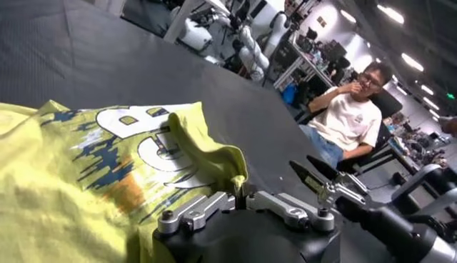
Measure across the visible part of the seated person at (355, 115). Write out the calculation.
Physical span ≈ 44.5 cm
Edges: (338, 86), (374, 147)
Span in pixels = sqrt((374 - 338)^2 + (147 - 86)^2) = 71 px
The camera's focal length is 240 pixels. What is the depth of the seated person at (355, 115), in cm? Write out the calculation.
Depth = focal length * physical span / span in pixels = 240 * 44.5 / 71 = 150.4 cm
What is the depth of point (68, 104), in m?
0.266
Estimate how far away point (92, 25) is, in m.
0.399
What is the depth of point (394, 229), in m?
0.297
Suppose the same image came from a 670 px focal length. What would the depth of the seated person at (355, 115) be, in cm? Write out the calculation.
Depth = focal length * physical span / span in pixels = 670 * 44.5 / 71 = 419.9 cm
